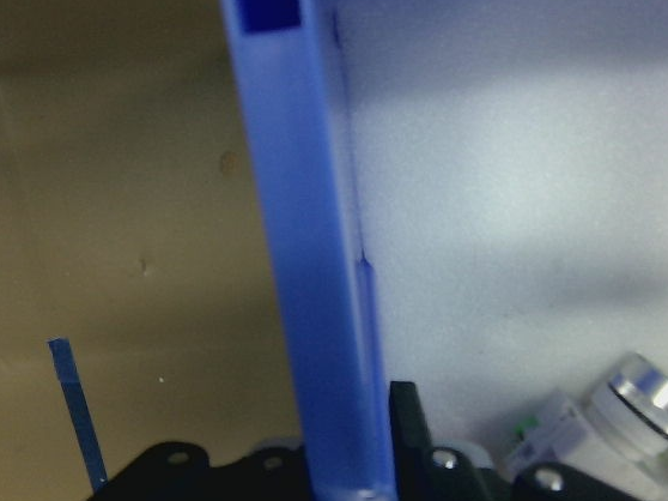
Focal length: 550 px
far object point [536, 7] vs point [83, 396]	Point [83, 396]
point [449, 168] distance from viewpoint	0.189 metres
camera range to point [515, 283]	0.200 metres
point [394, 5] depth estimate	0.174 metres
